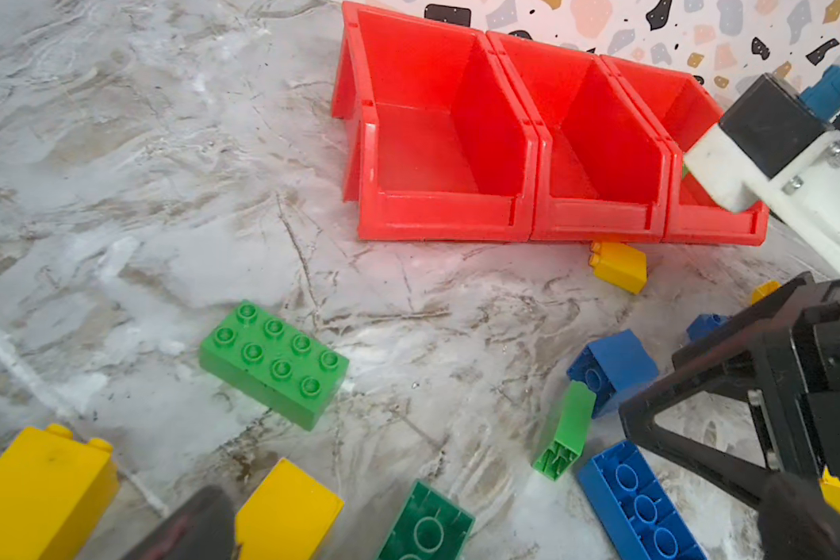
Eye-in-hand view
Prompt: The yellow brick at column 25, row 518 and the green brick at column 258, row 353: which is further from the camera?
Response: The green brick

Prompt: how far is it the green brick at column 258, row 353 to the blue lego at column 660, row 551
A rough figure will do. Don't use digits.
Response: Eight inches

